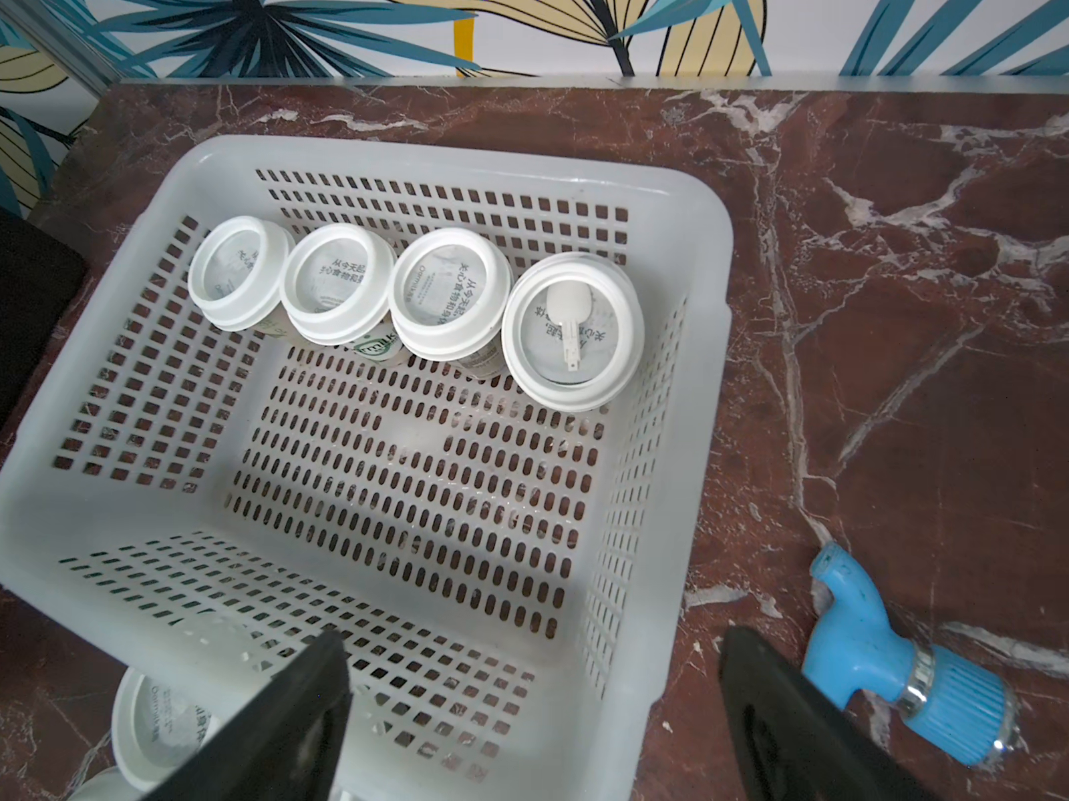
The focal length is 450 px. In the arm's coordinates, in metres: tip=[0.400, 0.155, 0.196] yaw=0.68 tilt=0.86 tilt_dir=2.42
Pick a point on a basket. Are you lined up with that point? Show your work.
Basket: at (456, 155)
Spot straight below the gripper: (588, 615)
Error right in the picture ≈ -0.056 m
Error up in the picture ≈ 0.214 m
Picture right, in the arm's axes = (cos(yaw), sin(yaw)) = (cos(0.68), sin(0.68)) = (0.778, 0.629)
Picture up, in the arm's axes = (-sin(yaw), cos(yaw)) = (-0.629, 0.778)
Move = error right × picture right + error up × picture up = -0.056 × (0.778, 0.629) + 0.214 × (-0.629, 0.778) = (-0.178, 0.131) m
New position = tip + move = (0.400, 0.155) + (-0.178, 0.131) = (0.222, 0.286) m
Length of the move = √((-0.178)² + 0.131²) = 0.221 m
Lined up (within 0.02 m)? 0.221 ≥ 0.02, so no
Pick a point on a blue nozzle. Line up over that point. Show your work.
Blue nozzle: at (860, 645)
Spot straight below the gripper: (588, 615)
Error right in the picture ≈ 0.126 m
Error up in the picture ≈ -0.010 m
Picture right, in the arm's axes = (cos(yaw), sin(yaw)) = (cos(0.68), sin(0.68)) = (0.778, 0.629)
Picture up, in the arm's axes = (-sin(yaw), cos(yaw)) = (-0.629, 0.778)
Move = error right × picture right + error up × picture up = 0.126 × (0.778, 0.629) + (-0.010) × (-0.629, 0.778) = (0.104, 0.071) m
New position = tip + move = (0.400, 0.155) + (0.104, 0.071) = (0.504, 0.226) m
Length of the move = √(0.104² + 0.071²) = 0.126 m
Lined up already (within 0.02 m)? 0.126 ≥ 0.02, so no
